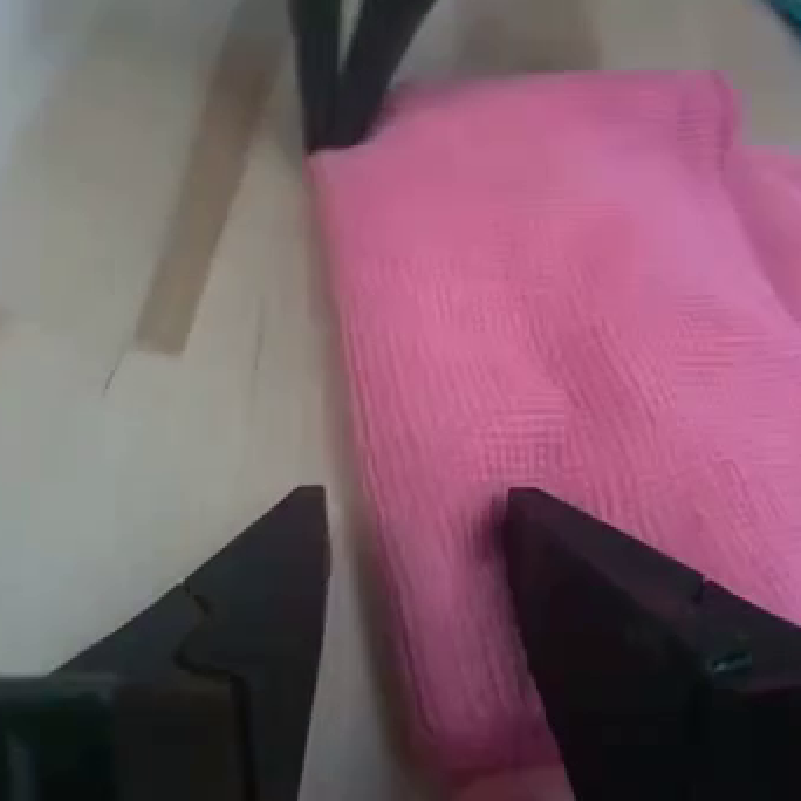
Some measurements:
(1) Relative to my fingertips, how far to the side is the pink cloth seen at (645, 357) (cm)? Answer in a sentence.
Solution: I need to move sideways to line up with the pink cloth seen at (645, 357), and the move is 4.3 centimetres right.
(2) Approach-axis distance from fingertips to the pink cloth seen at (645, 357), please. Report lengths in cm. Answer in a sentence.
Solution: The remaining forward travel before the fingers are even with the pink cloth seen at (645, 357) is 3.2 centimetres.
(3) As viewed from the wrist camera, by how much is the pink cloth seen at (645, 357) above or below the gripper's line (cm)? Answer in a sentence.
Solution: The TCP, moving up or down in the tool frame to center on the pink cloth seen at (645, 357), needs to go 1.3 centimetres up.
